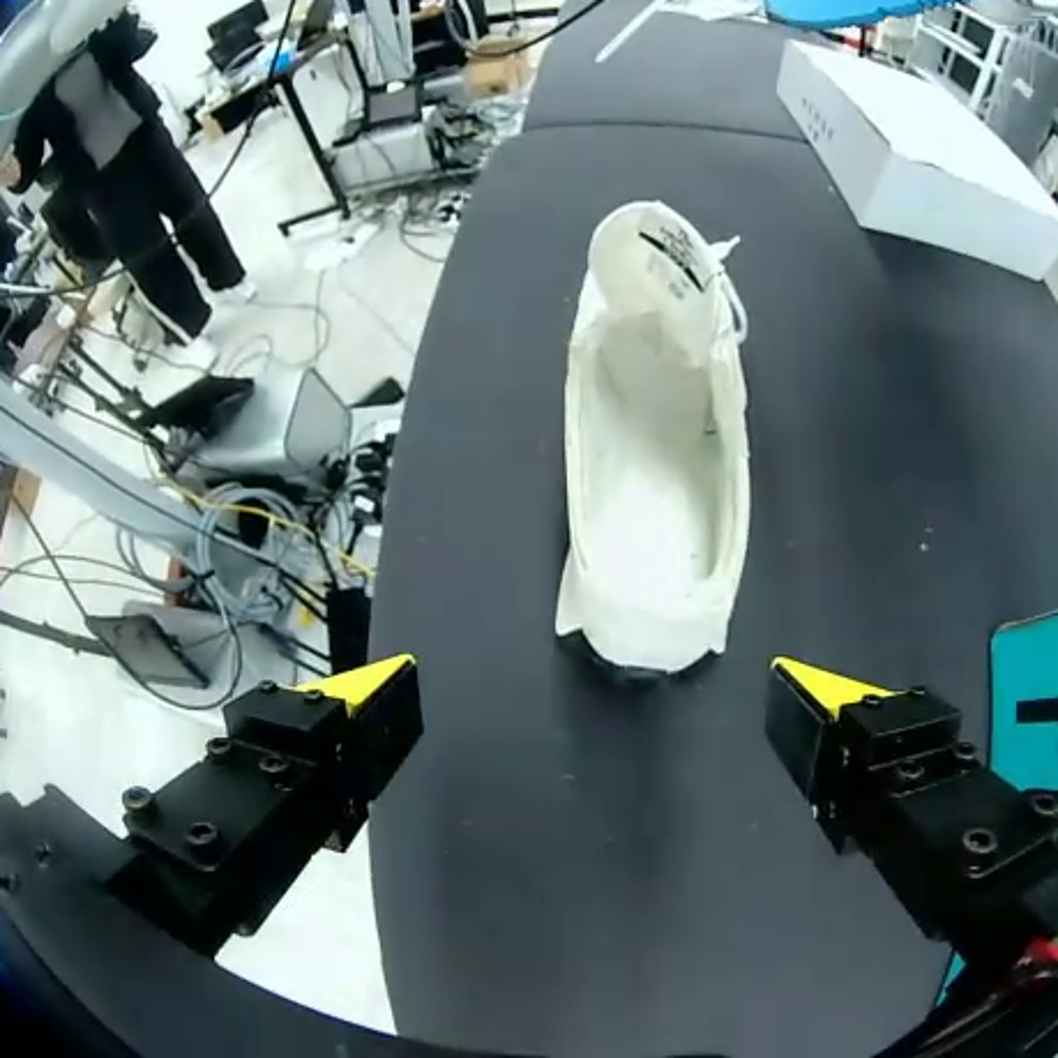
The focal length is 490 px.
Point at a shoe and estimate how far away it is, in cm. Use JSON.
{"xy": [692, 526], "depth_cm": 25.4}
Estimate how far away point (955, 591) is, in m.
0.26
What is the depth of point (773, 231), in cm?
38.0
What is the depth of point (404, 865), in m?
0.21
